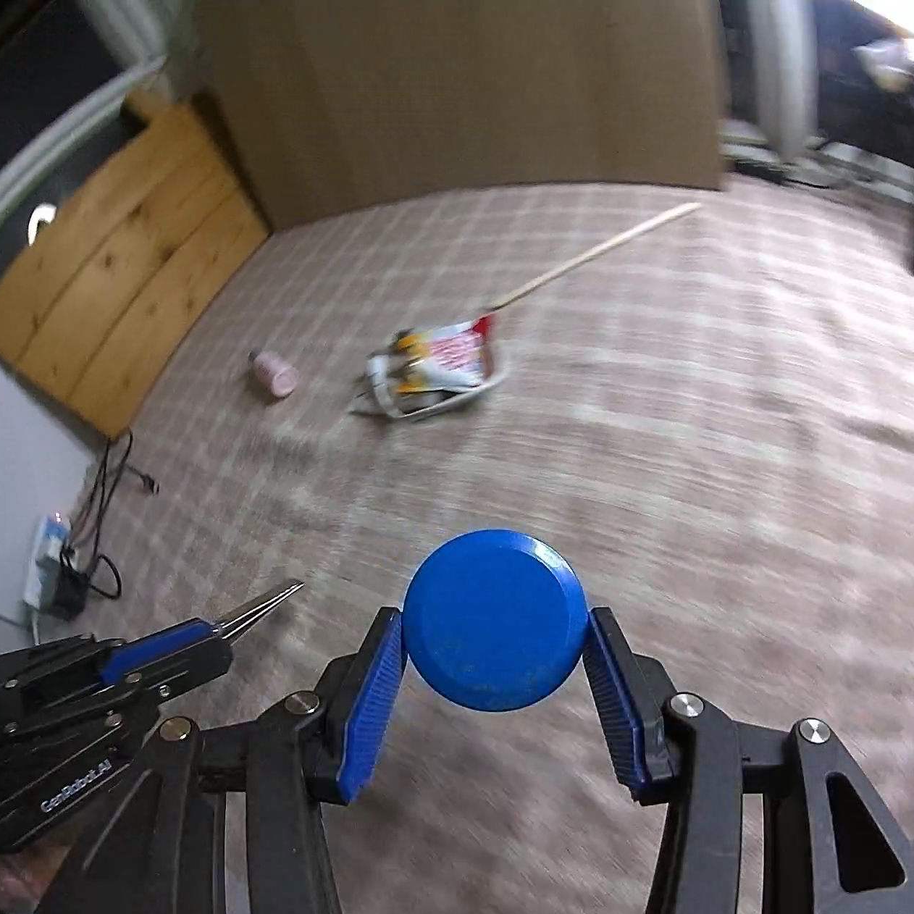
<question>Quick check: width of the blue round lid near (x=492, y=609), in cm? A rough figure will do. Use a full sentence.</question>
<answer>In reality, the blue round lid near (x=492, y=609) is 5 centimeters wide.</answer>
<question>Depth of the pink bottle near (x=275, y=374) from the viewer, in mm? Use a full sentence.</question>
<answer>The distance between the lens and the pink bottle near (x=275, y=374) is 286 millimeters.</answer>
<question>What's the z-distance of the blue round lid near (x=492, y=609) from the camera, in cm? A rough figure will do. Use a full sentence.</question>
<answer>The depth of the blue round lid near (x=492, y=609) is 11 centimeters.</answer>
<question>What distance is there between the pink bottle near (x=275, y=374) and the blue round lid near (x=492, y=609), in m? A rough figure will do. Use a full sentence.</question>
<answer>The real-world distance between the pink bottle near (x=275, y=374) and the blue round lid near (x=492, y=609) is approximately 0.26 meters.</answer>
